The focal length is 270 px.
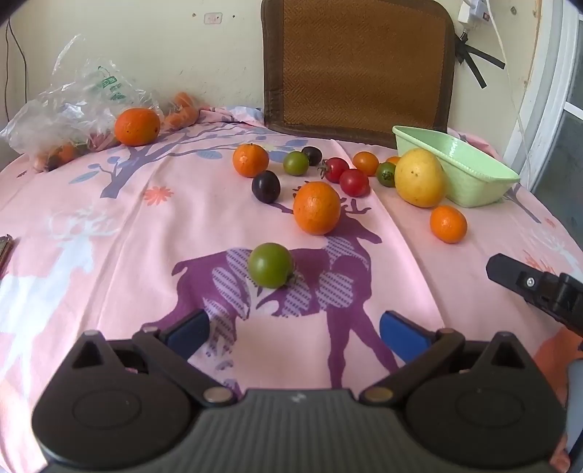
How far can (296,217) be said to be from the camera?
21.0 centimetres

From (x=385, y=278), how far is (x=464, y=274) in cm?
8.3

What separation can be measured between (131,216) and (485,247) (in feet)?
1.150

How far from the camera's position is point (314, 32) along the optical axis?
0.395 m

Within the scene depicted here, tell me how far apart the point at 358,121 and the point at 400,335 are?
48.1 centimetres

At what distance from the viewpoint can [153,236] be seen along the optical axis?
0.650 ft

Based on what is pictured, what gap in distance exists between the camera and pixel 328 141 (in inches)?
16.50

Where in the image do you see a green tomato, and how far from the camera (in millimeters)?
(271,265), 161 millimeters

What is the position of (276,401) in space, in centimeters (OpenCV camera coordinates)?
(-0.4, 3.8, 5.4)

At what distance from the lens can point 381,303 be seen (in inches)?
6.73

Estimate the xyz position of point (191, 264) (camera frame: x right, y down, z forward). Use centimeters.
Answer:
(-7.0, 1.9, 18.1)

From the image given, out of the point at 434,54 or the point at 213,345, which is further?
the point at 434,54

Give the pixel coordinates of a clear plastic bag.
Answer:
[69, 109]

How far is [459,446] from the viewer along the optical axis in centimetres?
3.4

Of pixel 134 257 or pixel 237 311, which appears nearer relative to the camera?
pixel 237 311

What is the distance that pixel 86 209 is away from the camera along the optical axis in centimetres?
22.0

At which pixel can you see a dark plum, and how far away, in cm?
(266,187), 23.9 cm

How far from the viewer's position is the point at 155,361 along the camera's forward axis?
69 millimetres

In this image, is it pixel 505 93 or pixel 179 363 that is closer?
pixel 179 363

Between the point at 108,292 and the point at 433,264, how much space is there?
252mm
